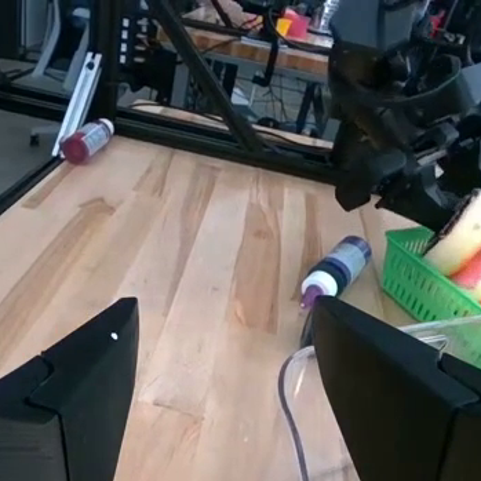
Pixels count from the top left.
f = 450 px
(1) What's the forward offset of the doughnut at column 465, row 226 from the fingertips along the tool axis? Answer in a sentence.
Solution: Ignoring sideways offset, the doughnut at column 465, row 226 is ahead of the fingertips along the gripper's axis by 9.4in.
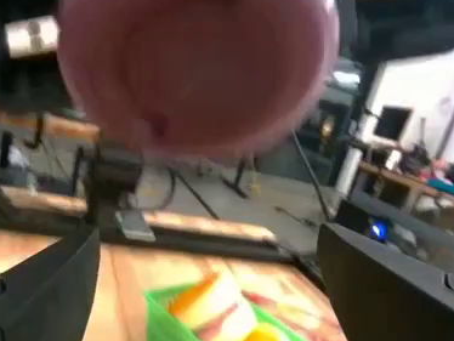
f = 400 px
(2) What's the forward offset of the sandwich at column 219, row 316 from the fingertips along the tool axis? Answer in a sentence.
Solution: Ignoring sideways offset, the sandwich at column 219, row 316 is ahead of the fingertips along the gripper's axis by 8.1in.
